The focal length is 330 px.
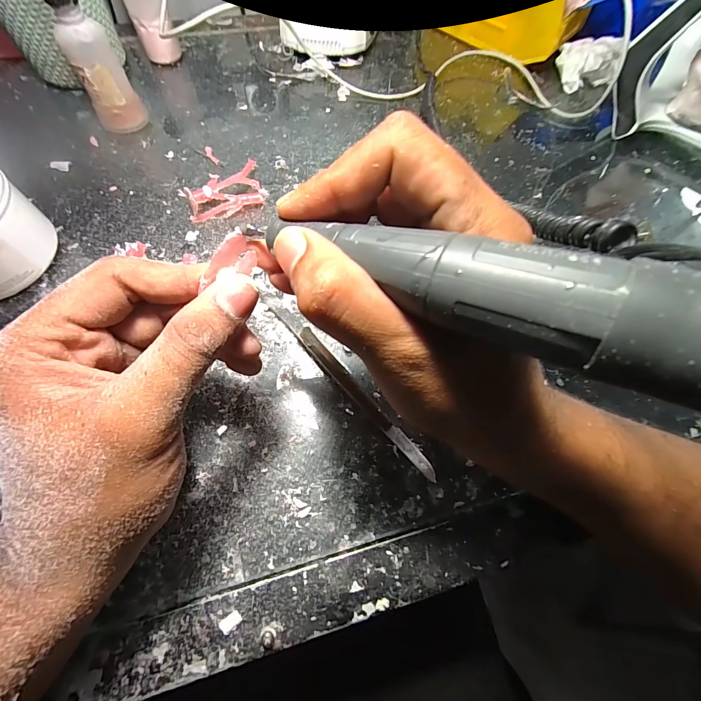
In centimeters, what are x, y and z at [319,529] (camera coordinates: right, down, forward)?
(-1.8, 10.4, 19.2)

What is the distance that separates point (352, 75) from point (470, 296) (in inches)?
16.37

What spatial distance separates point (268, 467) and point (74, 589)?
0.10 m

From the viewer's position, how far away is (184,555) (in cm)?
18.3

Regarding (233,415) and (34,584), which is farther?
(233,415)

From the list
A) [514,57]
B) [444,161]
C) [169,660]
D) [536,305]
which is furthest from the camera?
[514,57]

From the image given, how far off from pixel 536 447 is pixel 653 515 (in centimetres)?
6.1

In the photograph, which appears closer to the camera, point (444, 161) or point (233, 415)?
point (444, 161)

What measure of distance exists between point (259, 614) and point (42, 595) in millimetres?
102

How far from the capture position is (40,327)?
11.5 cm

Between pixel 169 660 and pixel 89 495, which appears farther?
pixel 169 660

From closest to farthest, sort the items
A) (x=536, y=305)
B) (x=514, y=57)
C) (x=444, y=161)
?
1. (x=536, y=305)
2. (x=444, y=161)
3. (x=514, y=57)

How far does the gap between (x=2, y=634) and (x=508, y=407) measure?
18.9 centimetres

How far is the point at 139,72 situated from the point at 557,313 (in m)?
0.50

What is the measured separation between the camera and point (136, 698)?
0.16 metres

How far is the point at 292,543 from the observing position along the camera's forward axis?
18.9 cm

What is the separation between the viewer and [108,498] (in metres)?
0.11

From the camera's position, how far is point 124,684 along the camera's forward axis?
0.16 m

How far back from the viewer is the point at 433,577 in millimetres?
188

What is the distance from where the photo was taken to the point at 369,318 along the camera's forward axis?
95 millimetres

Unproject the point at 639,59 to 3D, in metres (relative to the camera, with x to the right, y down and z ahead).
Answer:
(0.253, -0.255, 0.291)

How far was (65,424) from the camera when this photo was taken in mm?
110

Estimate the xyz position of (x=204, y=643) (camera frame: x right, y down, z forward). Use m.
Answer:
(-0.075, 0.151, 0.171)
